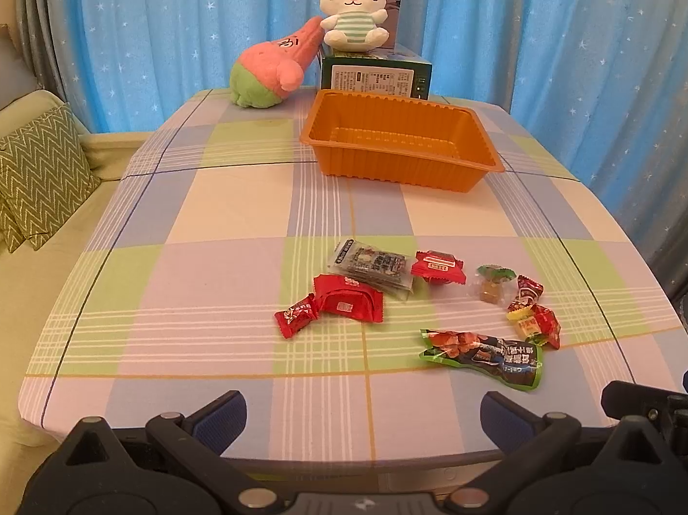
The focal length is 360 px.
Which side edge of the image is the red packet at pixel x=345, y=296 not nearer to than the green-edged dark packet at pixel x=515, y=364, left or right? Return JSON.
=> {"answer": "right"}
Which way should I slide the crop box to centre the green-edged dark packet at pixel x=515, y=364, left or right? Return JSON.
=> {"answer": "right"}
